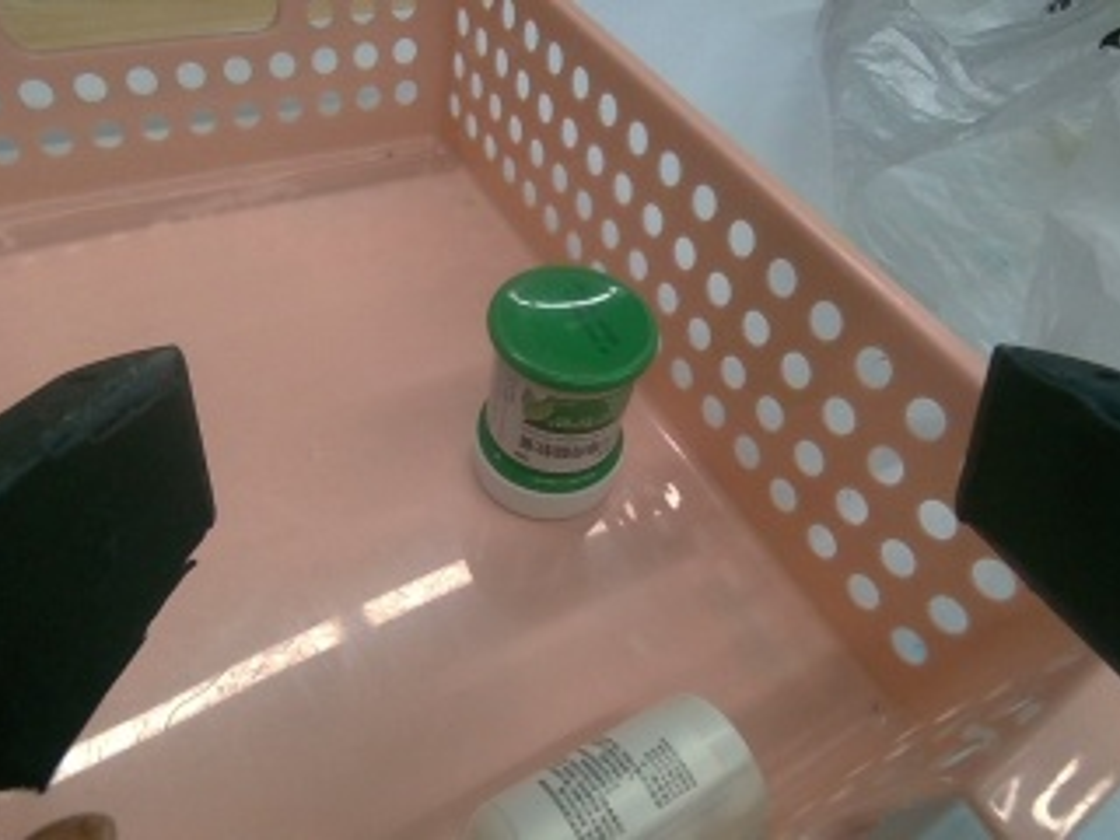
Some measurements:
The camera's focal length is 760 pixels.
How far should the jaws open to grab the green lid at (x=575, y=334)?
3.8 cm.
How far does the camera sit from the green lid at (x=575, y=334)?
17.2 cm.
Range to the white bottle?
13.7 cm.
